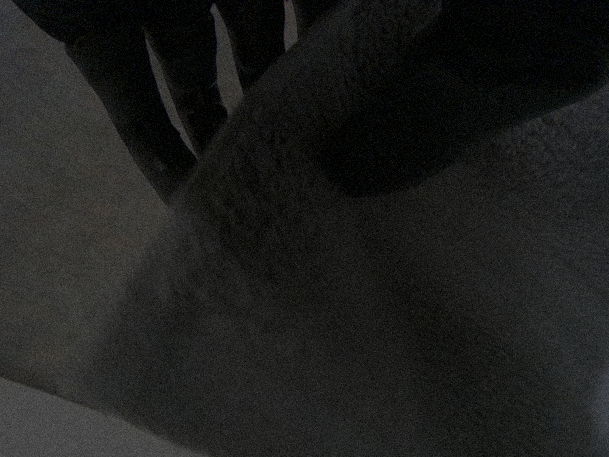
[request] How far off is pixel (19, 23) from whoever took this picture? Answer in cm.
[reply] That's 54.5 centimetres.
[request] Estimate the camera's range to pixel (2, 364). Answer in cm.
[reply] Looks like 57.5 centimetres.
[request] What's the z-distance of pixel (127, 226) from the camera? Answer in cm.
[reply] It's roughly 63.9 centimetres from the lens.
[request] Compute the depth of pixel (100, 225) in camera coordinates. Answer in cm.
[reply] Depth: 62.0 centimetres.
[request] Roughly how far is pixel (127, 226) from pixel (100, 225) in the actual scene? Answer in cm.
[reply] I get 4.1 centimetres.
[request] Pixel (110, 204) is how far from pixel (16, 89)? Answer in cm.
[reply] The distance is about 20.8 centimetres.
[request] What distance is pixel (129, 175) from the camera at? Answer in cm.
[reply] Close to 63.4 centimetres.
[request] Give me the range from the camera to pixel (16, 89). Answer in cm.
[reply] Around 55.2 centimetres.
